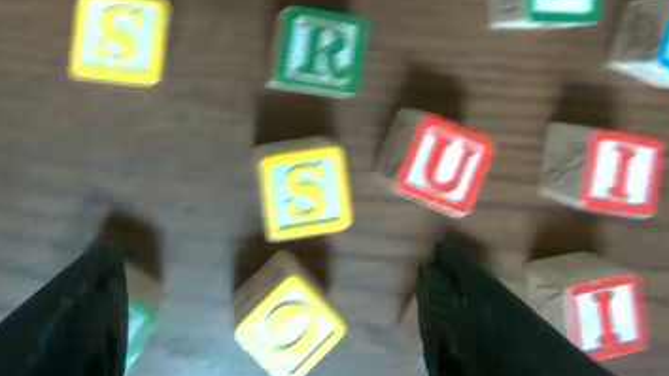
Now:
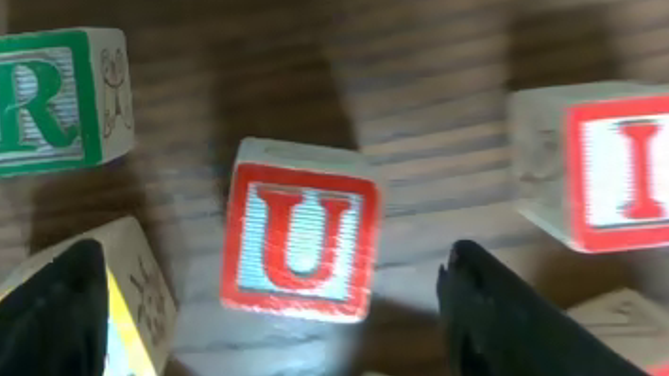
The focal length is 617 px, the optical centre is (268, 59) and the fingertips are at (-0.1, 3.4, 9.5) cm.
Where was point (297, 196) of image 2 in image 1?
[452, 139]
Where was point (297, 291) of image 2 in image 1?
[438, 192]
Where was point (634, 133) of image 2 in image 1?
[623, 151]
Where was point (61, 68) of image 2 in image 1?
[344, 36]
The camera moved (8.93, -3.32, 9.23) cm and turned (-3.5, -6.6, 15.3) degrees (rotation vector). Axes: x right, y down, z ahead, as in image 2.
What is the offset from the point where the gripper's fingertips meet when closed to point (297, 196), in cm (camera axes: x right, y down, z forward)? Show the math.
Match in image 1: (452, 139)
Lens distortion: small
Corrected for the turn = (452, 139) rotated by (3.5, 6.6, -15.3) degrees = (541, 41)
Disparity in x = 541 - 297 = 244 px
Pixels from centre = 541 - 268 = 273 px
Depth = (focal length * move right - pixels from centre * move ahead) / disparity = (617 * 8.93 - 273 * 9.23) / 244 = (5509.81 - 2519.79) / 244 = 2990.02 / 244 = 12.3 cm
Right of the camera = (x - centre x) * depth / focal length = (297 - 268) * 12.3 / 617 = 0.6 cm
Down from the camera = (y - centre y) * depth / focal length = (196 - 59) * 12.3 / 617 = 2.7 cm
From the fingertips = (right, down, depth) - fingertips = (0.6, 2.7, 12.3) - (-0.1, 3.4, 9.5) = (0.7, -0.7, 2.8) cm
Is that point where the fingertips would close? no
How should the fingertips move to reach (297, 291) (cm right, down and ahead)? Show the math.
Match in image 1: (438, 192)
Lens distortion: small
Corrected for the turn = (438, 192) rotated by (3.5, 6.6, -15.3) degrees = (540, 98)
Disparity in x = 540 - 297 = 243 px
Pixels from centre = 540 - 268 = 272 px
Depth = (focal length * move right - pixels from centre * move ahead) / disparity = (617 * 8.93 - 272 * 9.23) / 243 = (5509.81 - 2510.56) / 243 = 2999.25 / 243 = 12.3 cm
Right of the camera = (x - centre x) * depth / focal length = (297 - 268) * 12.3 / 617 = 0.6 cm
Down from the camera = (y - centre y) * depth / focal length = (291 - 59) * 12.3 / 617 = 4.6 cm
From the fingertips = (right, down, depth) - fingertips = (0.6, 4.6, 12.3) - (-0.1, 3.4, 9.5) = (0.7, 1.2, 2.8) cm
Is that point where the fingertips would close? no
